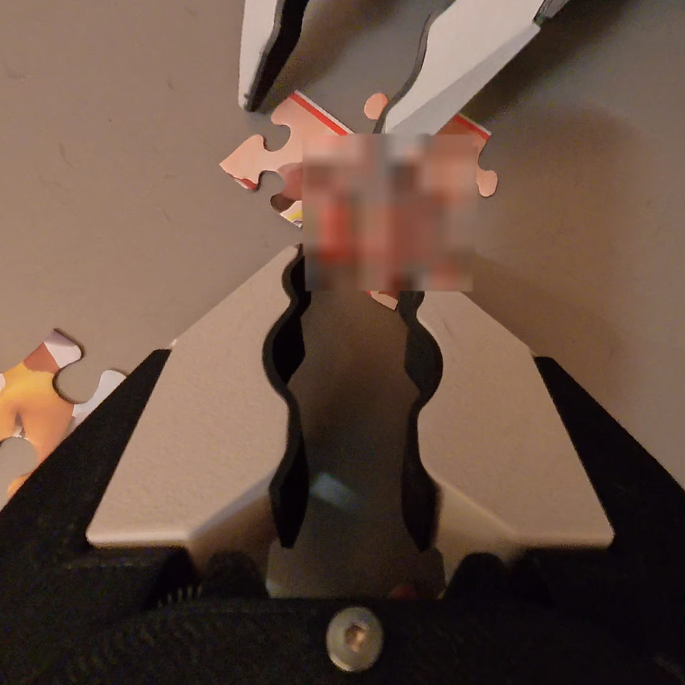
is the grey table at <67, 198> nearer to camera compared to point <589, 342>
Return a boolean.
true
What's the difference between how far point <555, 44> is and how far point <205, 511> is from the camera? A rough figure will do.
114 millimeters
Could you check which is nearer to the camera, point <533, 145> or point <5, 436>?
point <5, 436>
